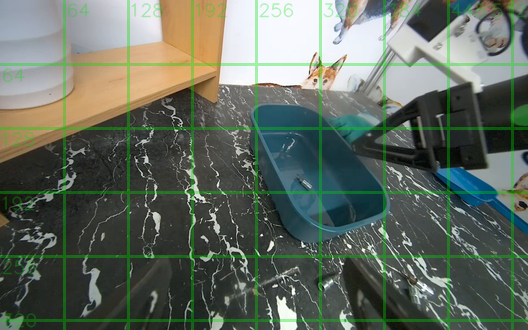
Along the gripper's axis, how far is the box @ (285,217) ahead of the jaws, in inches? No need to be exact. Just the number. 5
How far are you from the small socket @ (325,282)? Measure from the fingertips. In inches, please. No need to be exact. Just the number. 7
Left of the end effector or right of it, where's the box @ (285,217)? right
